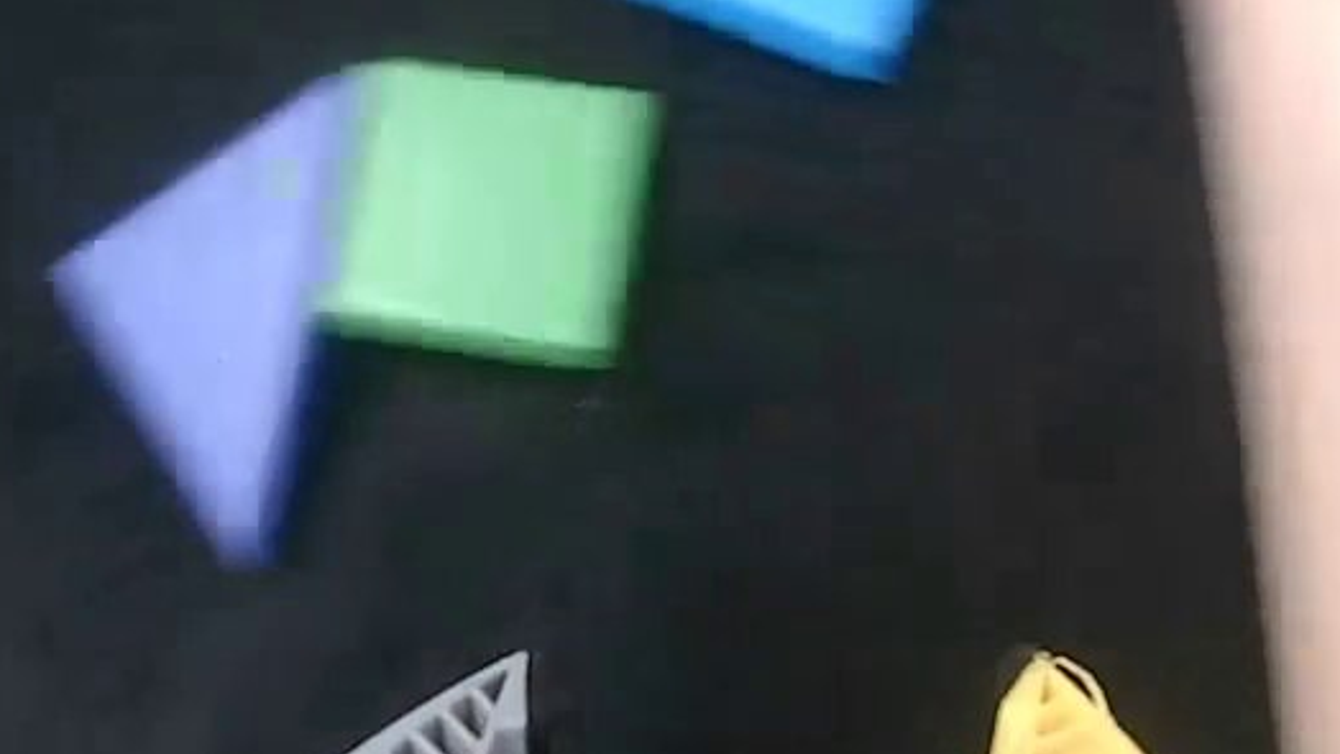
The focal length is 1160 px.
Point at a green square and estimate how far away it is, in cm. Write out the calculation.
Pixel: (487, 208)
Opposite edges: (350, 192), (638, 235)
Size in pixels = sqrt((638 - 350)**2 + (235 - 192)**2) = 291 px
Physical size ~ 3.9 cm
Depth = focal length * physical size / size in pixels = 1160 * 3.9 / 291 = 15.5 cm
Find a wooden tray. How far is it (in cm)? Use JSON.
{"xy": [1331, 374], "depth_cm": 14.8}
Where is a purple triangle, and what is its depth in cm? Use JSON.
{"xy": [205, 336], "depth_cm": 15.7}
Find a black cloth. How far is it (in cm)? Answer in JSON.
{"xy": [832, 425], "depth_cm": 15.5}
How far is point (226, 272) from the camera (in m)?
0.16
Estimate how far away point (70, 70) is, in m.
0.17
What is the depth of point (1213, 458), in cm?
15.2
